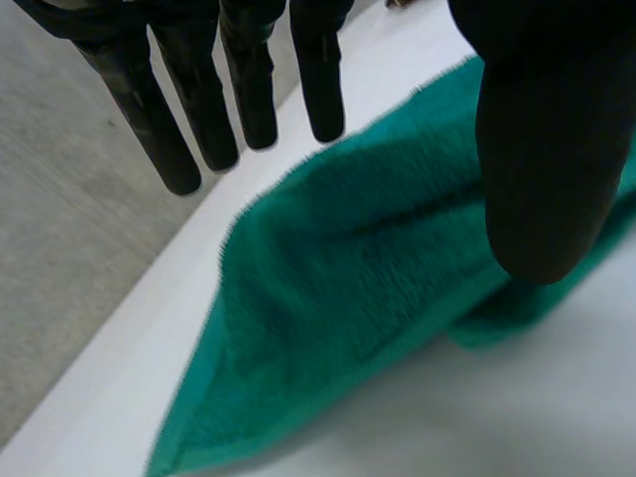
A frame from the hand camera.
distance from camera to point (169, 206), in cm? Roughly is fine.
Approximately 55 cm.
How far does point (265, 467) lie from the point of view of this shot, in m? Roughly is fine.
Approximately 0.15 m.
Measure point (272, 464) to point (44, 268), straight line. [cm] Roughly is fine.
Approximately 42 cm.
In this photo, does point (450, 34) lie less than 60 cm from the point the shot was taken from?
Yes.
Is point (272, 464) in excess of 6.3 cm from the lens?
Yes.
